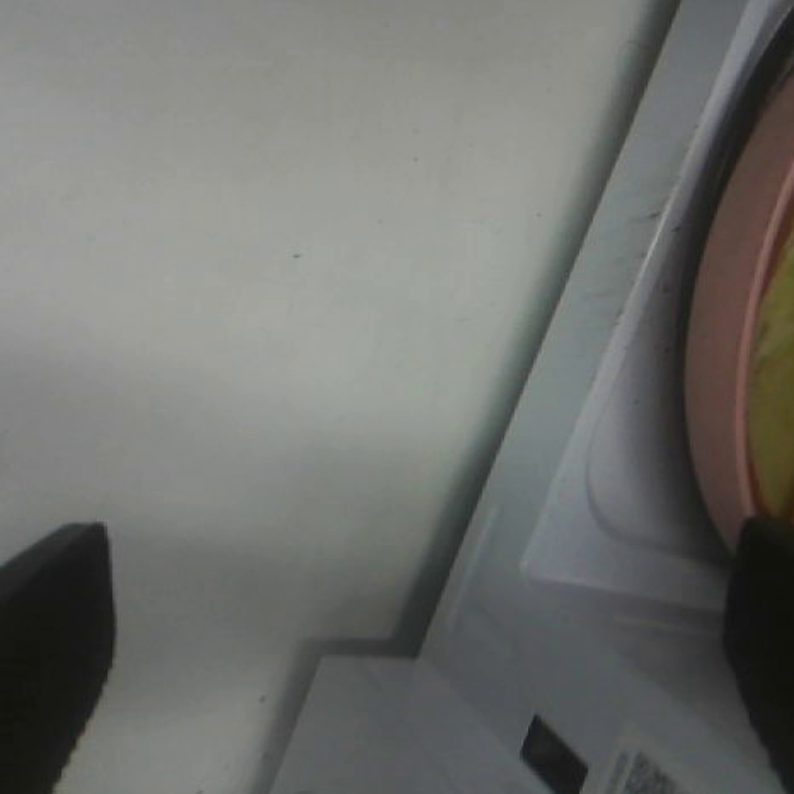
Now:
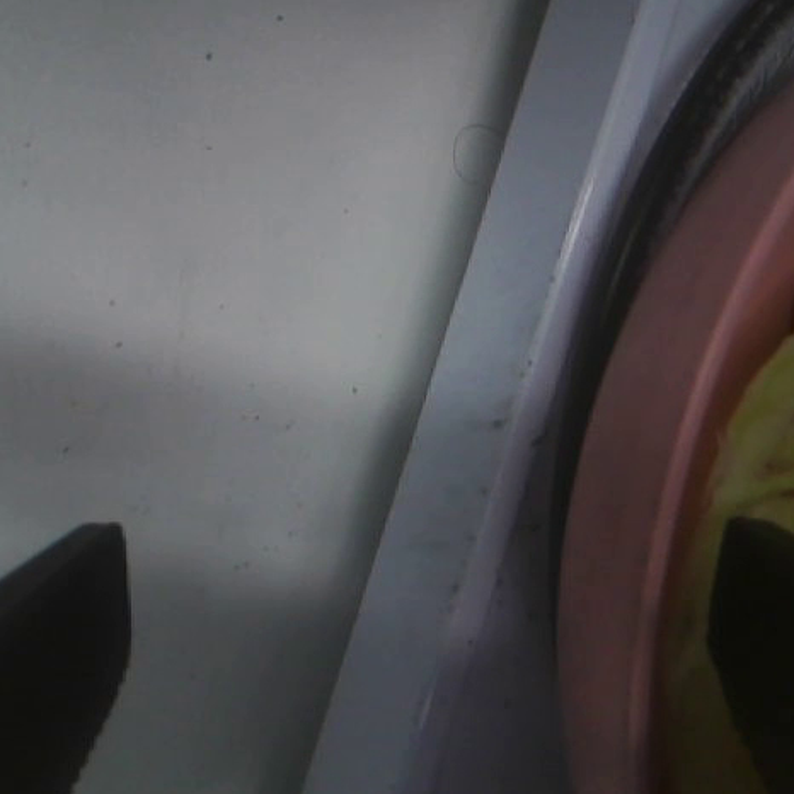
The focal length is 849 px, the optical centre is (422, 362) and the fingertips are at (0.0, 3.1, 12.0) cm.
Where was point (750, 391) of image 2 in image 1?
out of view
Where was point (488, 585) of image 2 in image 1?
[640, 314]
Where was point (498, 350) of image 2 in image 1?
[655, 172]
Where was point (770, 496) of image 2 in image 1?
out of view
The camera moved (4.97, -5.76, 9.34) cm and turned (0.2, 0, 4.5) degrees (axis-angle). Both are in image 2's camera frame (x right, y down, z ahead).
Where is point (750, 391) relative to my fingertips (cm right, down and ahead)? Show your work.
In image 1: out of view, so can't triangulate
Estimated depth: about 14.7 cm
Right of the camera = (x - centre x) * depth / focal length = (750 - 422) * 14.7 / 849 = 5.7 cm
Down from the camera = (y - centre y) * depth / focal length = (391 - 362) * 14.7 / 849 = 0.5 cm
Offset = (right, down, depth) - fingertips = (5.7, 0.5, 14.7) - (0.0, 3.1, 12.0) = (5.7, -2.6, 2.7) cm
Between the fingers? no
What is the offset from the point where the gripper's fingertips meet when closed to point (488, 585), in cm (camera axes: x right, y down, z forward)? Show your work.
In image 1: (640, 314)
Lens distortion: small
With the camera's turn undone = (640, 314) rotated by (-0.2, 0, -4.5) degrees = (636, 300)
Parallax in y = 300 - 585 = -285 px
Pixels from centre = 300 - 362 = -62 px
Depth = (focal length * move down - pixels from centre * move ahead) / parallax = (849 * (-5.76) - (-62) * 9.34) / (-285) = (-4890.24 - (-579.08)) / (-285) = -4311.16 / (-285) = 15.1 cm
Right of the camera = (x - centre x) * depth / focal length = (488 - 422) * 15.1 / 849 = 1.2 cm
Down from the camera = (y - centre y) * depth / focal length = (585 - 362) * 15.1 / 849 = 4.0 cm
Offset = (right, down, depth) - fingertips = (1.2, 4.0, 15.1) - (0.0, 3.1, 12.0) = (1.2, 0.9, 3.1) cm
Between the fingers? no
